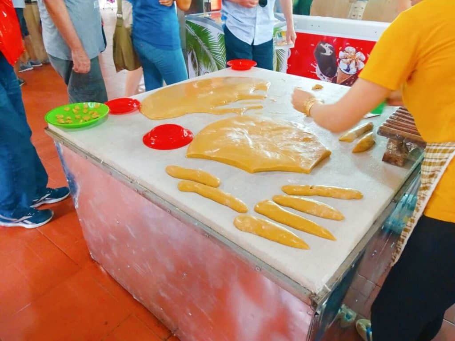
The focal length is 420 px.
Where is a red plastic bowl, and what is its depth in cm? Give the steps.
Position in the image: (168, 137)
Edges: (142, 139), (192, 135)
Size in pixels = sqrt((192 - 142)^2 + (139 - 135)^2) = 50 px
Actual size ≈ 17.9 cm
Depth = focal length * actual size / size in pixels = 420 * 17.9 / 50 = 150.4 cm
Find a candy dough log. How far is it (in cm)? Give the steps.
Position in the image: (322, 192)
Edges: (281, 188), (363, 194)
Size in pixels = sqrt((363 - 281)^2 + (194 - 188)^2) = 82 px
Actual size ≈ 24.7 cm
Depth = focal length * actual size / size in pixels = 420 * 24.7 / 82 = 126.5 cm
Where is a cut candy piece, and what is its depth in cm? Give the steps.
Position in the image: (259, 145)
Edges: (193, 139), (329, 152)
Size in pixels = sqrt((329 - 193)^2 + (152 - 139)^2) = 137 px
Actual size ≈ 47.8 cm
Depth = focal length * actual size / size in pixels = 420 * 47.8 / 137 = 146.5 cm
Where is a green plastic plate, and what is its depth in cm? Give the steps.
Position in the image: (75, 112)
Edges: (44, 118), (109, 110)
Size in pixels = sqrt((109 - 44)^2 + (118 - 110)^2) = 65 px
Actual size ≈ 25.3 cm
Depth = focal length * actual size / size in pixels = 420 * 25.3 / 65 = 163.5 cm
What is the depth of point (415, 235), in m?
1.208
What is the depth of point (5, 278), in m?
1.905
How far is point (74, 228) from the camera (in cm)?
220.5
